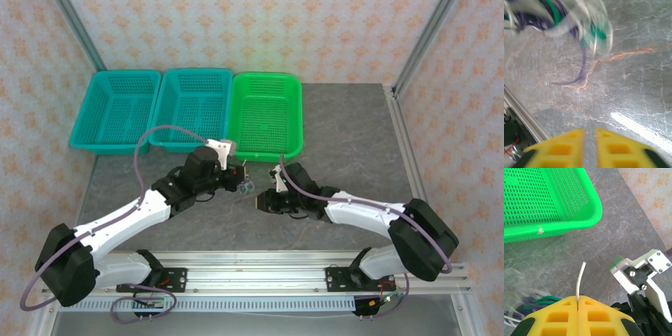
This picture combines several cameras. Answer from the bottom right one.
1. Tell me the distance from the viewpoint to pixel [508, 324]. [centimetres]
20.1
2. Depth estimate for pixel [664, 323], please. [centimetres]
14.3
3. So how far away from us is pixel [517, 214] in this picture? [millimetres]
274
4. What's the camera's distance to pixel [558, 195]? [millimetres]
347
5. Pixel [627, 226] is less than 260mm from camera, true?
no
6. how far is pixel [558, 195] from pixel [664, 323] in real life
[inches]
13.1
